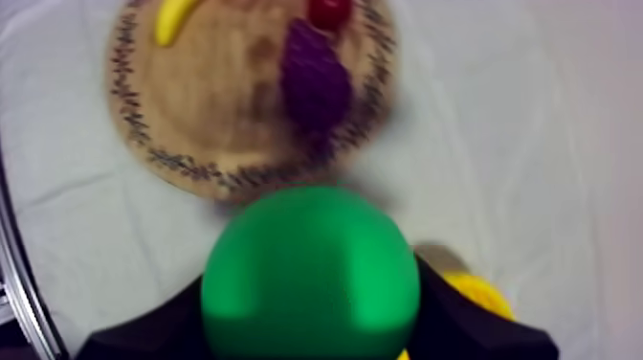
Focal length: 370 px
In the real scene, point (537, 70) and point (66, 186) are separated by 55.8 cm, point to point.
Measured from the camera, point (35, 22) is 30.4 cm away.
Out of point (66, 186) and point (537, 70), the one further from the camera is point (537, 70).
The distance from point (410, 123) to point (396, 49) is 7.7 cm.
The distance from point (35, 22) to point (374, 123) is 41.2 cm.
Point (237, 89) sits 34.4 cm from the camera.
